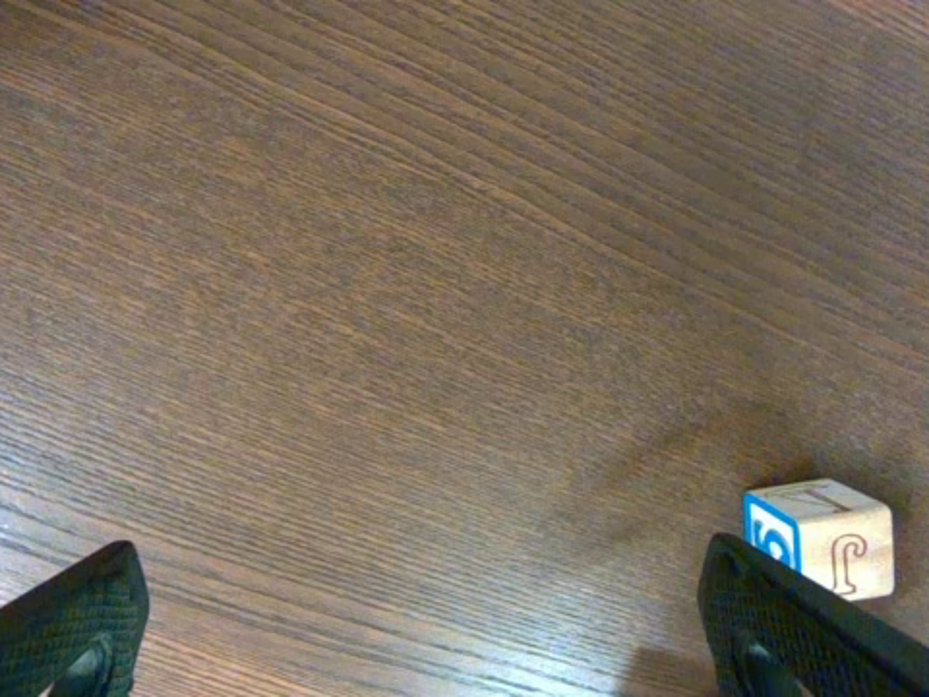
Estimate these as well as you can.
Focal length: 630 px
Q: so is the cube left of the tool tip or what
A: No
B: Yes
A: A
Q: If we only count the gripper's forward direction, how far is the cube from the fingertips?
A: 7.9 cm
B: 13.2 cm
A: A
